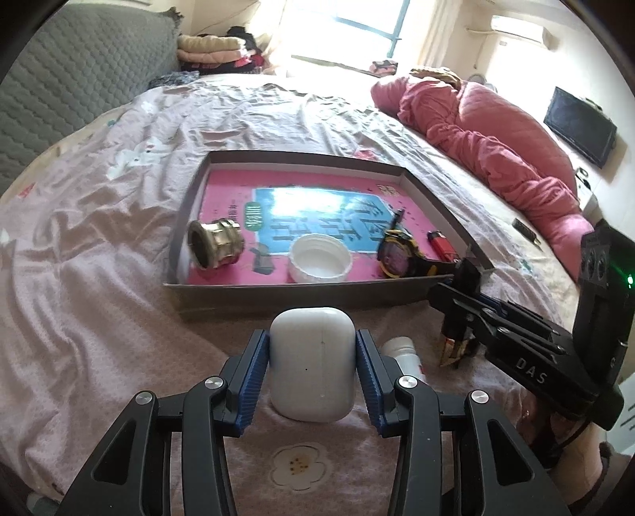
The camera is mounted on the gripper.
**Question:** Does the camera see the spot at pixel (439, 209) at a greater distance than the spot at pixel (153, 411)?
**Answer:** Yes.

**Question:** What's the range from the camera to the spot at pixel (153, 219)? Use centimetres. Round it. Spell it out.
**Answer:** Twenty-one centimetres.

**Question:** Range to the spot at pixel (405, 177)? Use centimetres. Round it. Spell it out.
**Answer:** Thirty-six centimetres.

